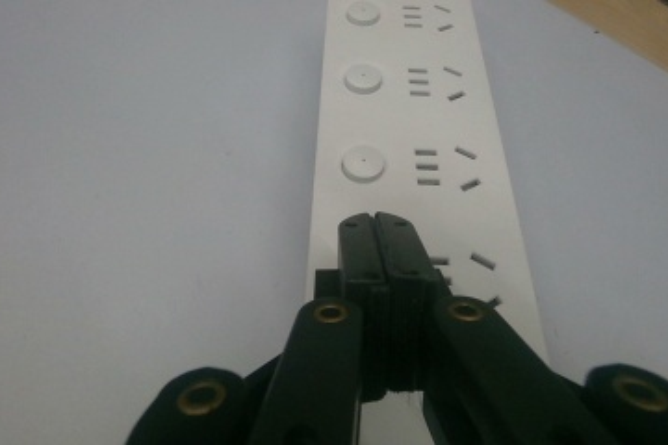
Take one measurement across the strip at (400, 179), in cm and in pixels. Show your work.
Real span ≈ 6.6 cm
Edges: (314, 179), (509, 179)
Span in the image = 509 - 314 = 195 px
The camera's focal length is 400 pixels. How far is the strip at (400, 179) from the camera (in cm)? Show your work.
Depth = focal length · real span / span in the image = 400 · 6.6 / 195 = 13.5 cm
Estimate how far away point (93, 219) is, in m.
0.162
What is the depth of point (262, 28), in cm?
22.6
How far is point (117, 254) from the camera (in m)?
0.155
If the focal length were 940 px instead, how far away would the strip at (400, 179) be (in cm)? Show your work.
Depth = focal length · real span / span in the image = 940 · 6.6 / 195 = 31.8 cm
